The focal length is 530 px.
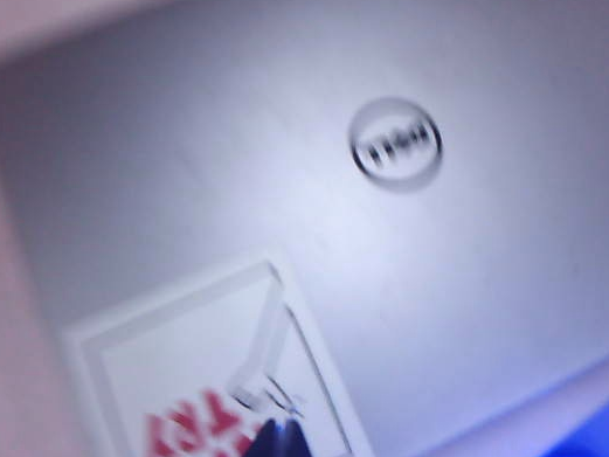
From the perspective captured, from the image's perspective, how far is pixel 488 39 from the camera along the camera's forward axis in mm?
238

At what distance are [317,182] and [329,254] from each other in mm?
31

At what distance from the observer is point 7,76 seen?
241 millimetres

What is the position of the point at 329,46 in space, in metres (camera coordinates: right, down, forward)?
(0.011, -0.082, 0.240)

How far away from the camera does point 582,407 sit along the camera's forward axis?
200mm

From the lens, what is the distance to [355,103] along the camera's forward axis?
0.758 ft

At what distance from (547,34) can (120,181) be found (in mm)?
200

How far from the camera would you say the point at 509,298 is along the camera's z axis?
20.5 centimetres

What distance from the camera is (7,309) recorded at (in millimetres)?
231

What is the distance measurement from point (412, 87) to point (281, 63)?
5.9cm

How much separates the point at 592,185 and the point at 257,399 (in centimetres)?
16.1

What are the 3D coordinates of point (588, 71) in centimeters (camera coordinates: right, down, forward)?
(12.7, -7.0, 23.3)

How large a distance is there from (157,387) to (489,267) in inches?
5.35

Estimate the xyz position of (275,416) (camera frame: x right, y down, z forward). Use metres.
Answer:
(-0.011, 0.069, 0.197)

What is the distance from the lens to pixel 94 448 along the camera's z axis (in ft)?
0.648

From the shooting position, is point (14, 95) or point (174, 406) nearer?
point (174, 406)

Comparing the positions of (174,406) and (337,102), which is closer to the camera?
(174,406)

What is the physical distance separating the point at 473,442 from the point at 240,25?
20.1 cm

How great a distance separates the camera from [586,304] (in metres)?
0.204

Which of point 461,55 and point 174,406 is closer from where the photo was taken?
point 174,406

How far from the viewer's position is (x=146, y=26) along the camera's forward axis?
245 millimetres
